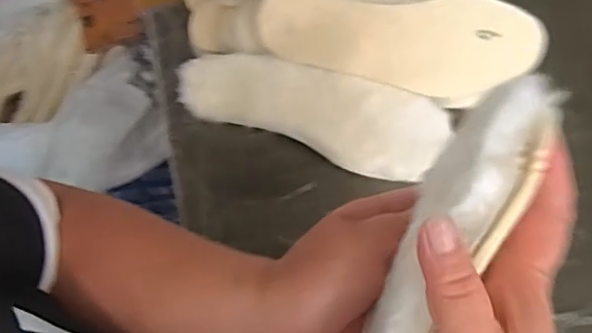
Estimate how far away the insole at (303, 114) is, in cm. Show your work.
Edges: (178, 69), (442, 149)
Actual size ≈ 26.8 cm
Size in pixels = √((442 - 178)² + (149 - 69)²) = 276 px
Focal length ≈ 550 px
Depth = focal length × actual size / size in pixels = 550 × 26.8 / 276 = 53.4 cm
